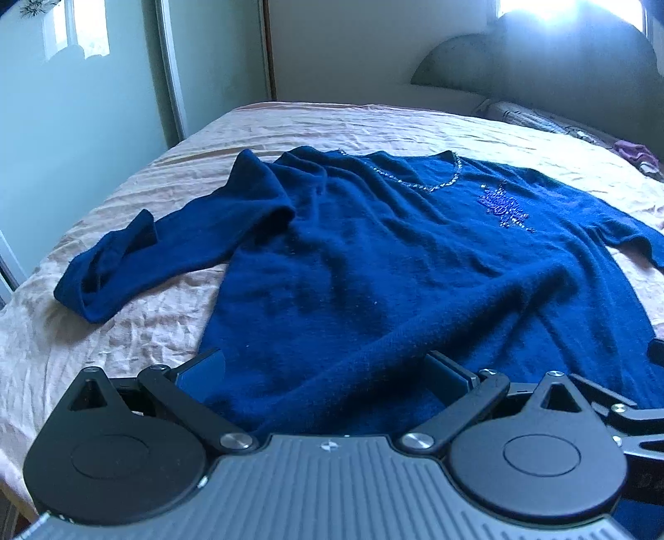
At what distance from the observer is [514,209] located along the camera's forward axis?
335 mm

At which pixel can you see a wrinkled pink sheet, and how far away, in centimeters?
(125, 332), 20.8 centimeters

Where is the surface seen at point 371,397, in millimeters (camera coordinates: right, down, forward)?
(26, 66, 164)

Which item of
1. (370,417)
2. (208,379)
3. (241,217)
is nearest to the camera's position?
(208,379)

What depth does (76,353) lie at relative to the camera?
192mm

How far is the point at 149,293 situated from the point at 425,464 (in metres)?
0.256

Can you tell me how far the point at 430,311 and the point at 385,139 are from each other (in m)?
0.427

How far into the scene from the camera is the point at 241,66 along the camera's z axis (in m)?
1.136

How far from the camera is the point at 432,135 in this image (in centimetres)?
54.6

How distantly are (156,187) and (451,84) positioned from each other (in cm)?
146.3

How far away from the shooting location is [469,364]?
176 mm

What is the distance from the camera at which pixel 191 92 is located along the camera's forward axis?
0.888 meters

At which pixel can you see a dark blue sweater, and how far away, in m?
(394, 266), 0.254 m

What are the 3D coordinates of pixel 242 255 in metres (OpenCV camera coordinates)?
(-0.073, -0.022, 0.269)

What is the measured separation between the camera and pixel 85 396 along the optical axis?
70 millimetres

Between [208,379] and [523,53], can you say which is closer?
[208,379]

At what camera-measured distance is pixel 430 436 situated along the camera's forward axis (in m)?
0.064

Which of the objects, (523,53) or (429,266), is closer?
(429,266)

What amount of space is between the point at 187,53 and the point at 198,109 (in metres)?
0.232

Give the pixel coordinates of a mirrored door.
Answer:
[83,83]
